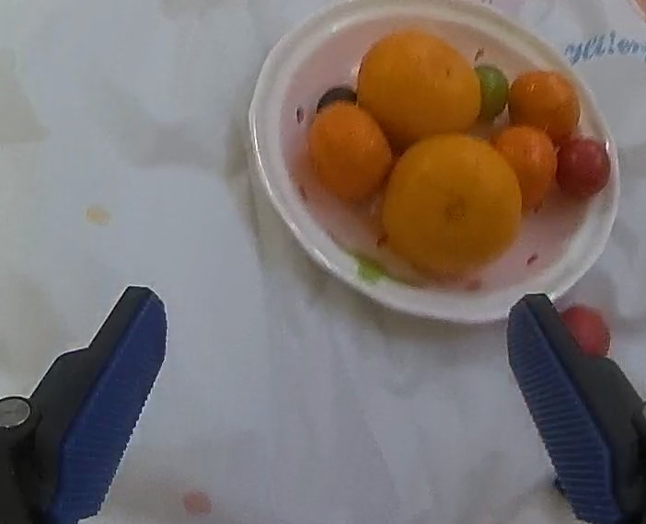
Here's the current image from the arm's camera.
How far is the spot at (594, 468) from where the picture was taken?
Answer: 7.4 cm or so.
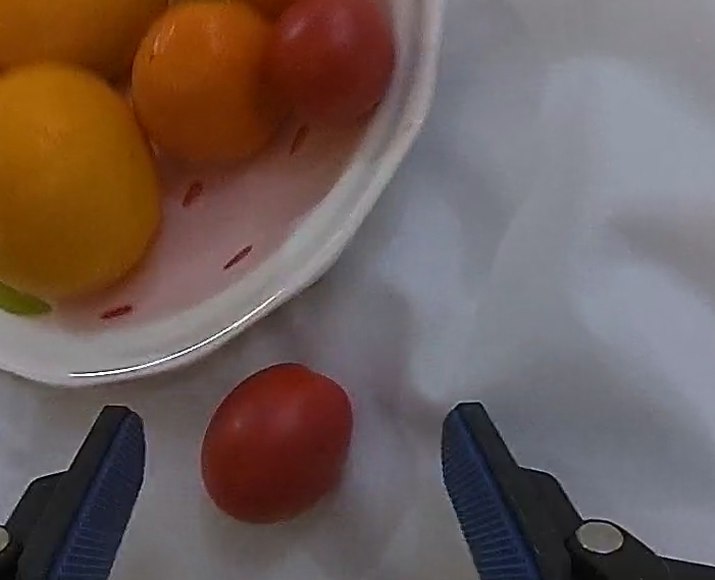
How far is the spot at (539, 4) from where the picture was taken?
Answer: 13.9 cm or so.
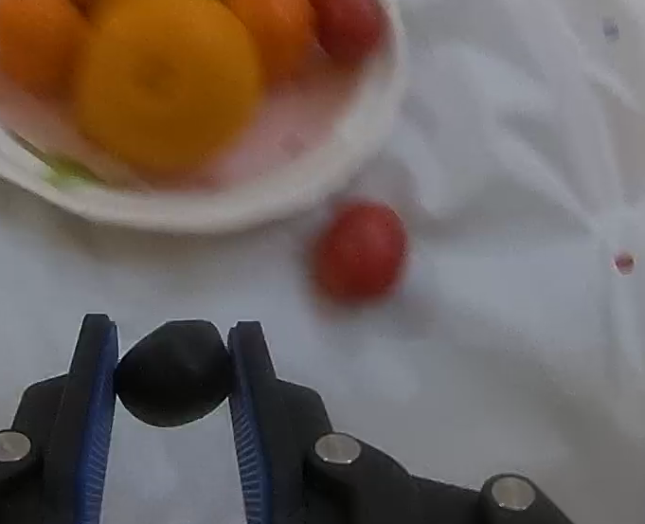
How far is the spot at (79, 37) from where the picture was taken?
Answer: 17.3 cm or so.
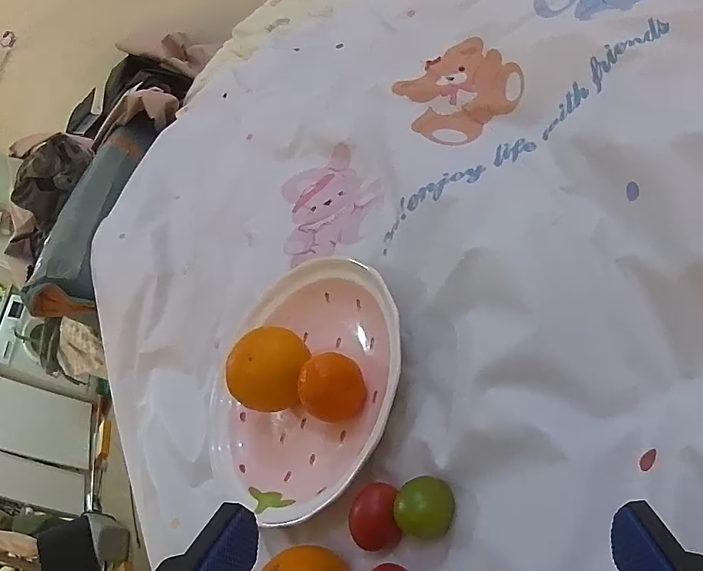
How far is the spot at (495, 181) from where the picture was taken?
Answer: 28.7 cm or so.
